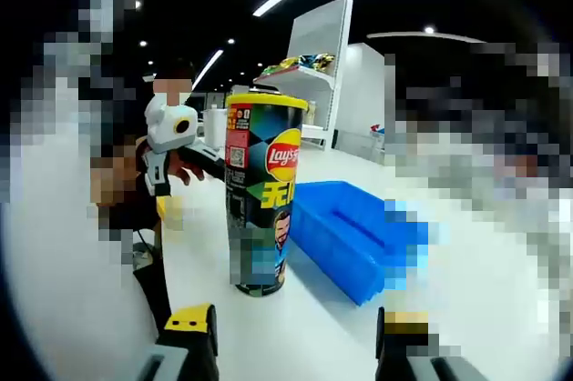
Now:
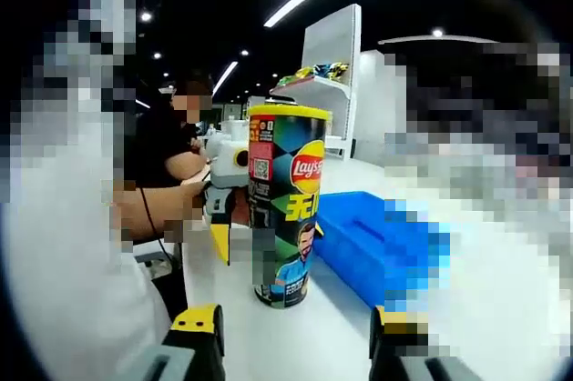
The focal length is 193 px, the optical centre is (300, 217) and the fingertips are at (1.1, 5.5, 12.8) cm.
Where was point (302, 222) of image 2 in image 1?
[278, 209]
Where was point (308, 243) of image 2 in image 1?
[284, 231]
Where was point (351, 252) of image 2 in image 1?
[329, 241]
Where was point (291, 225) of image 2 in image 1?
[266, 212]
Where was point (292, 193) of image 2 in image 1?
[268, 180]
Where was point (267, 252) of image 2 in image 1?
[244, 240]
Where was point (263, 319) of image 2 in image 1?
[242, 308]
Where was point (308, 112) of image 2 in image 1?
[286, 100]
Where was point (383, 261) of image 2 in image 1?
[362, 251]
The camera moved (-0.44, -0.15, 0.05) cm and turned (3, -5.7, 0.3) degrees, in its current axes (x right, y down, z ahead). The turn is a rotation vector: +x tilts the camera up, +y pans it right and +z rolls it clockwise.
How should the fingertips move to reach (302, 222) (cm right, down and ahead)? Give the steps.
Match in image 1: (278, 209)
Lens distortion: small
Corrected for the turn = (278, 209) rotated by (-3, 5.7, -0.3) degrees = (297, 219)
Disparity in x = 297 − 302 = -5 px, too small to triangulate
Depth ≈ 16.0 cm
Right of the camera = (x − centre x) × depth / focal length = (302 − 300) × 16.0 / 193 = 0.2 cm
Down from the camera = (y − centre y) × depth / focal length = (222 − 217) × 16.0 / 193 = 0.4 cm
Offset = (right, down, depth) − fingertips = (0.2, 0.4, 16.0) − (1.1, 5.5, 12.8) = (-0.9, -5.1, 3.2) cm
Between the fingers? no
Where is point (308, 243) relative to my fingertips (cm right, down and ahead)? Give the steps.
Match in image 1: (284, 231)
Lens distortion: small
Corrected for the turn = (284, 231) rotated by (-3, 5.7, -0.3) degrees = (303, 241)
Disparity in x = 303 − 308 = -5 px, too small to triangulate
Depth ≈ 17.6 cm
Right of the camera = (x − centre x) × depth / focal length = (308 − 300) × 17.6 / 193 = 0.7 cm
Down from the camera = (y − centre y) × depth / focal length = (243 − 217) × 17.6 / 193 = 2.4 cm
Offset = (right, down, depth) − fingertips = (0.7, 2.4, 17.6) − (1.1, 5.5, 12.8) = (-0.4, -3.1, 4.8) cm
Between the fingers? no
